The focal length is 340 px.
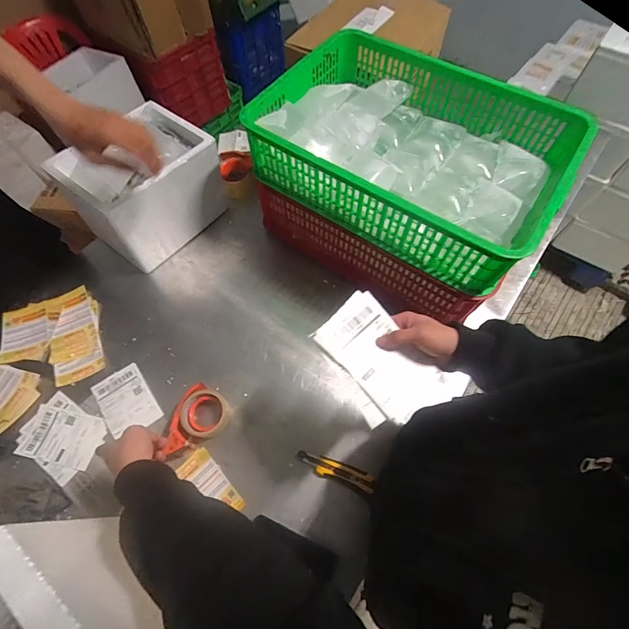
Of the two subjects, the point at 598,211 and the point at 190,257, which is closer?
the point at 190,257

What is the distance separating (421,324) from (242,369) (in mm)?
443

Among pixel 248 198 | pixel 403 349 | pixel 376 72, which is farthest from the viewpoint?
pixel 248 198

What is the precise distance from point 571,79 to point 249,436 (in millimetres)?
2044

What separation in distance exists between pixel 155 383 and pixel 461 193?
0.776 meters

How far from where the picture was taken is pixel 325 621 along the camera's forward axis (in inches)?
13.07

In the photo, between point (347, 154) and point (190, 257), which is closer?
point (347, 154)

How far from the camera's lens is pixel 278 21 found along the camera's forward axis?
2.121 metres

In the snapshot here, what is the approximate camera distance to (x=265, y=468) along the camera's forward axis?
674 mm

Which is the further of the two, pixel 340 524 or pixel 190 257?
pixel 190 257

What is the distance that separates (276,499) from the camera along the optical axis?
0.649 meters

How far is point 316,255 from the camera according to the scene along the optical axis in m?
0.875

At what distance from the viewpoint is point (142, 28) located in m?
1.397

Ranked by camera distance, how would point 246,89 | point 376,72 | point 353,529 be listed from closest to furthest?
point 353,529, point 376,72, point 246,89

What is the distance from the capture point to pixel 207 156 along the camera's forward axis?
0.785 m

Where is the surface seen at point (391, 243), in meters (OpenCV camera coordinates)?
(0.152, -0.141, 0.672)

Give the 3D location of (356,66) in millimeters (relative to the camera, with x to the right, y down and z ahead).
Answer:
(104, -622, 848)

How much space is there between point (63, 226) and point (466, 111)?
1739 mm

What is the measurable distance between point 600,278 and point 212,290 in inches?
74.07

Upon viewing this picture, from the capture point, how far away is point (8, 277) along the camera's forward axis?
735mm

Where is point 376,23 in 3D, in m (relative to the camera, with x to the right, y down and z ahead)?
(0.176, -0.823, 0.953)

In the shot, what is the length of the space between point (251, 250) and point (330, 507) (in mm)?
643

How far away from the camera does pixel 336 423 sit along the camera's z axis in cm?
70.6
